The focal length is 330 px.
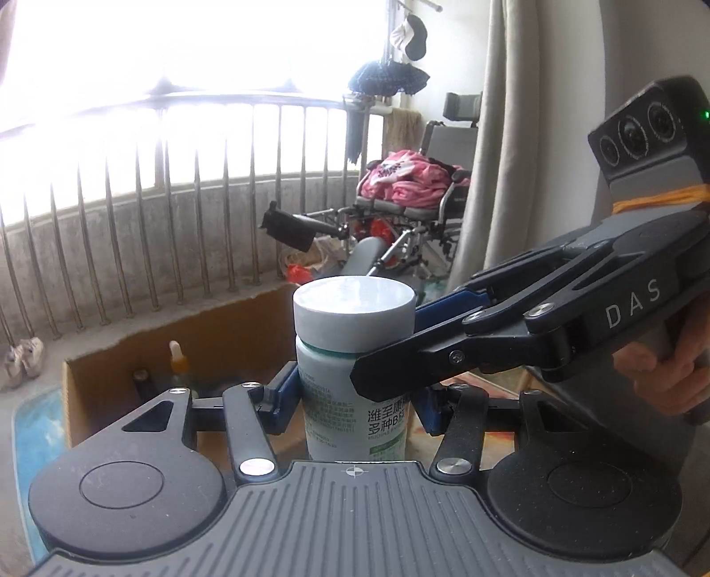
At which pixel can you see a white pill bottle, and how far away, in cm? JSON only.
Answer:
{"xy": [350, 337], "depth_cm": 10.8}

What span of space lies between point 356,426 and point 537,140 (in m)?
1.133

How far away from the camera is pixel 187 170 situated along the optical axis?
1.293 m

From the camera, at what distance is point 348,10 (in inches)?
54.08

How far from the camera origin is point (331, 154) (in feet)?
5.629

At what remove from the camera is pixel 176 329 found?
12.79 inches

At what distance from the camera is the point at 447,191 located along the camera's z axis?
1189 mm

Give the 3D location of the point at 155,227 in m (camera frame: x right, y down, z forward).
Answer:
(-0.983, -0.296, 1.315)

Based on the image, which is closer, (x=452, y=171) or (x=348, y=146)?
(x=452, y=171)

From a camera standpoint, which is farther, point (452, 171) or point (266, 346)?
point (452, 171)

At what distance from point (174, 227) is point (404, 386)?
160.0 centimetres

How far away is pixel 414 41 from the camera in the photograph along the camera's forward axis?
1.277 m

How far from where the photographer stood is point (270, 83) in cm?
134.0

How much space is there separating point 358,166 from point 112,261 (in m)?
1.443

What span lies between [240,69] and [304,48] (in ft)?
1.207

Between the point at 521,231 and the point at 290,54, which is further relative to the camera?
the point at 290,54

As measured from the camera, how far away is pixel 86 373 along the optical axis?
25.1 cm

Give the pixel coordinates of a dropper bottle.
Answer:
(177, 360)

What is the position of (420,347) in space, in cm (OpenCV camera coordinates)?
(1.8, 1.8, 10.4)

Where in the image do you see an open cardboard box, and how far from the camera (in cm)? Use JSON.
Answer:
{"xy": [249, 320], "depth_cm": 39.3}
